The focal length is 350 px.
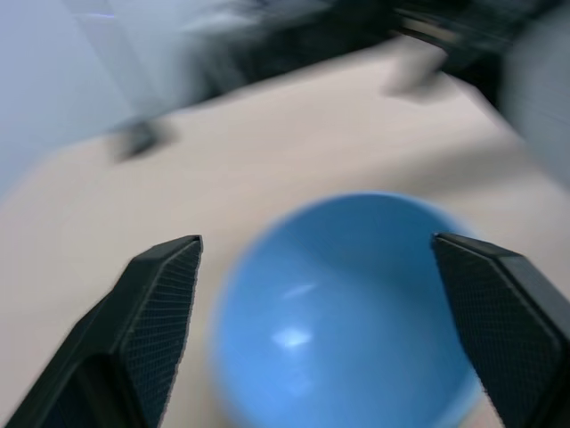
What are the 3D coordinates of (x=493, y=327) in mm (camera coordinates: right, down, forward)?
(43, 23, 72)

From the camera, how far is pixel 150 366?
65mm

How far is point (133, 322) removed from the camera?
0.06 meters

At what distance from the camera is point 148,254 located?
0.08m

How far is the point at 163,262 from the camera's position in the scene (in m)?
0.08

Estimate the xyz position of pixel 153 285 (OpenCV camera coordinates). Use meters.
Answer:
(-0.026, 0.014, 0.069)

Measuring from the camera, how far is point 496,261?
73 millimetres

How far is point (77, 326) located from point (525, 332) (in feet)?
0.26

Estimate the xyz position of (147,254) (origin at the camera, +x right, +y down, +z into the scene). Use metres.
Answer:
(-0.032, 0.009, 0.082)

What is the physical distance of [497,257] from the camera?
0.07 metres

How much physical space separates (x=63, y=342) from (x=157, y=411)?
0.02 m

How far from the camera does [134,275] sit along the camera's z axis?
71 mm

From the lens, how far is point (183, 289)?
3.44 inches

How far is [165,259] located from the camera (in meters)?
0.08
